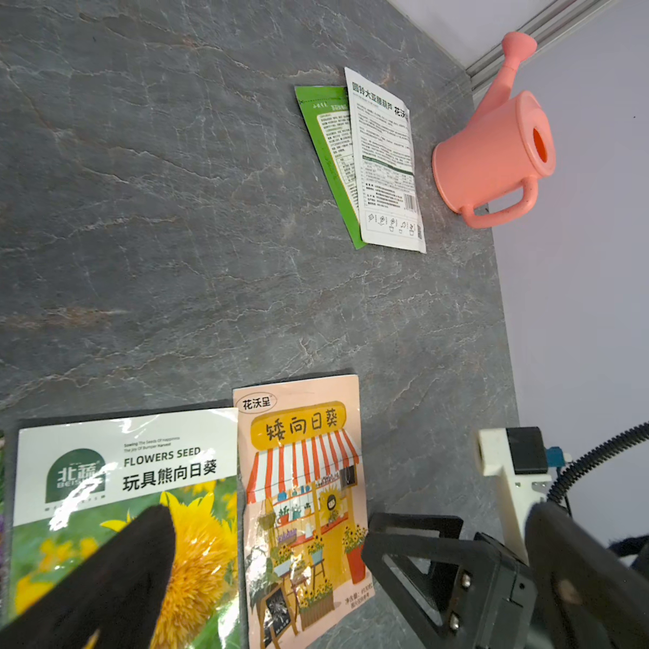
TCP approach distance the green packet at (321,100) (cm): 34
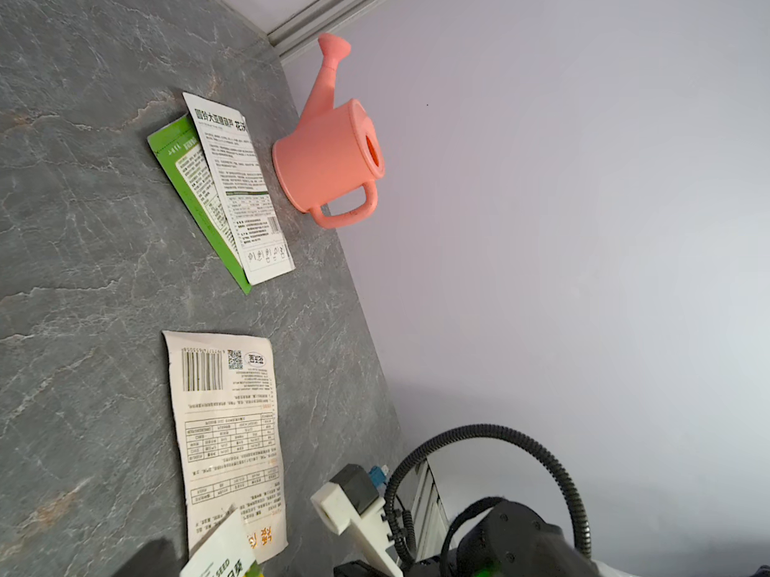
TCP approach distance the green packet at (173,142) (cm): 33
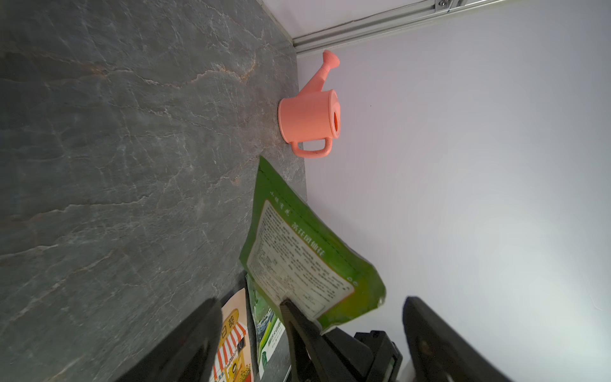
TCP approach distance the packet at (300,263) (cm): 4
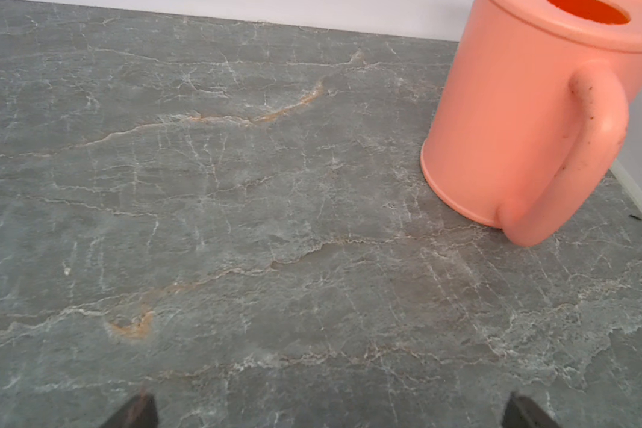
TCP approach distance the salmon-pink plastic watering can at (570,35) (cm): 12
